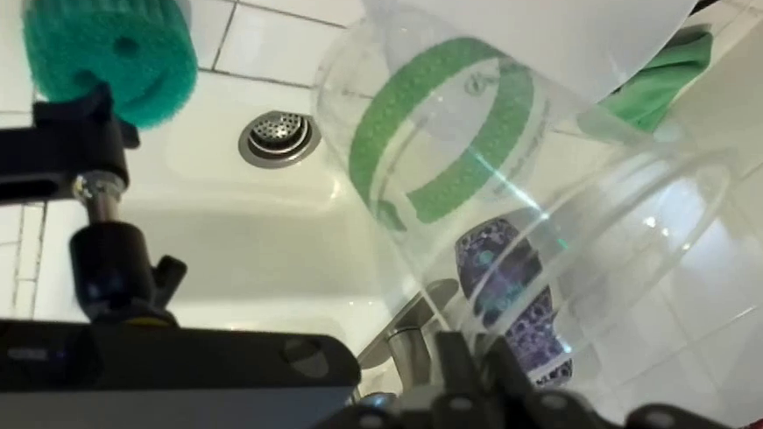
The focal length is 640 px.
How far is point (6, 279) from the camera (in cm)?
61.7
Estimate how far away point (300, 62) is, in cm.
48.5
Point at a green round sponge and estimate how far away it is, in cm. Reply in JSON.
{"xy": [106, 33], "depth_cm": 37.1}
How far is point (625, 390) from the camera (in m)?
0.732
